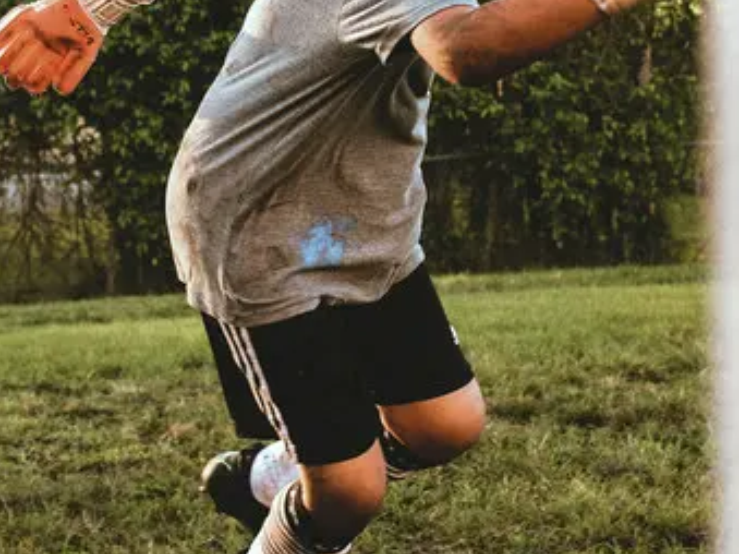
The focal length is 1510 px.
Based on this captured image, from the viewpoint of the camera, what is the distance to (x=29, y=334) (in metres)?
7.52

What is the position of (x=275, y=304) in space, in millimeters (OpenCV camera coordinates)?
(-145, 42, 2337)

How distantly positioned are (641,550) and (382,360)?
97 cm

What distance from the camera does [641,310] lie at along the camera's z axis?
739cm

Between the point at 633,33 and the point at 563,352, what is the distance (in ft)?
22.7

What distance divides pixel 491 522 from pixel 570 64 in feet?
29.3

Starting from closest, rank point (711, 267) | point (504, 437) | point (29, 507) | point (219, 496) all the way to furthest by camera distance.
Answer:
point (219, 496) < point (29, 507) < point (504, 437) < point (711, 267)

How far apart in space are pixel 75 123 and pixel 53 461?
7.00 meters

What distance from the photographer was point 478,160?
39.2 feet

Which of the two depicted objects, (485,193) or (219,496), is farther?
(485,193)

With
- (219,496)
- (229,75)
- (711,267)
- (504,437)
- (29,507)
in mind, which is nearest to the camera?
(229,75)

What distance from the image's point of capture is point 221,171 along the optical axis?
2347 mm

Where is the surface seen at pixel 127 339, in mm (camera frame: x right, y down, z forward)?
(-1125, 291, 6988)

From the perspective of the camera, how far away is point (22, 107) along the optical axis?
11.1m

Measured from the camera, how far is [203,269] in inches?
93.4

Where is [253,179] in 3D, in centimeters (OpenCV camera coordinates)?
(-18, -15, 233)

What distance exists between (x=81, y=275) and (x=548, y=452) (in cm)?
758

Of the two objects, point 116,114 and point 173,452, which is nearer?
point 173,452

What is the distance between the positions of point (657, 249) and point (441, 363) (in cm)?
998

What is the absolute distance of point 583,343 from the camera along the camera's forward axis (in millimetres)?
6268

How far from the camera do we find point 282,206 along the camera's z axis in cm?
234

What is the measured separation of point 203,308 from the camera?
2.43 metres

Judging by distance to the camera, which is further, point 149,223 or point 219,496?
point 149,223
